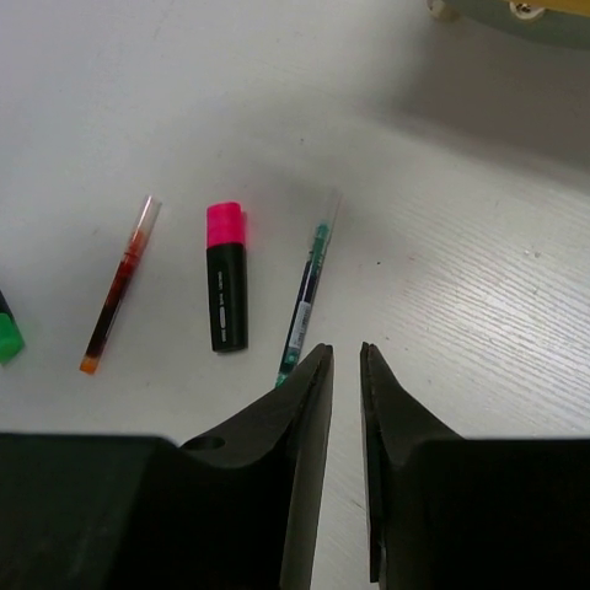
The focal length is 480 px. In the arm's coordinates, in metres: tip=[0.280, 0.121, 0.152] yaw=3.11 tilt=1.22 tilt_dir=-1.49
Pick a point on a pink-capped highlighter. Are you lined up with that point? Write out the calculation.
Pink-capped highlighter: at (228, 307)
Spot straight below the gripper: (427, 404)
Error right in the image ~ -0.129 m
Error up in the image ~ 0.065 m
Image right, in the arm's axes = (cos(yaw), sin(yaw)) = (cos(3.11), sin(3.11)) = (-1.000, 0.032)
Image up, in the arm's axes = (-sin(yaw), cos(yaw)) = (-0.032, -1.000)
Move = error right * image right + error up * image up = -0.129 * (-1.000, 0.032) + 0.065 * (-0.032, -1.000) = (0.127, -0.069) m
Goal = tip + move = (0.280, 0.121) + (0.127, -0.069) = (0.407, 0.052) m
Length of the move = sqrt(0.127**2 + (-0.069)**2) = 0.145 m
Lined up (within 0.02 m)? 0.145 >= 0.02, so no
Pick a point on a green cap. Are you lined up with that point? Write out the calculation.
Green cap: at (1, 338)
Spot straight below the gripper: (427, 404)
Error right in the image ~ -0.330 m
Error up in the image ~ 0.056 m
Image right, in the arm's axes = (cos(yaw), sin(yaw)) = (cos(3.11), sin(3.11)) = (-1.000, 0.032)
Image up, in the arm's axes = (-sin(yaw), cos(yaw)) = (-0.032, -1.000)
Move = error right * image right + error up * image up = -0.330 * (-1.000, 0.032) + 0.056 * (-0.032, -1.000) = (0.328, -0.067) m
Goal = tip + move = (0.280, 0.121) + (0.328, -0.067) = (0.608, 0.054) m
Length of the move = sqrt(0.328**2 + (-0.067)**2) = 0.335 m
Lined up (within 0.02 m)? 0.335 >= 0.02, so no
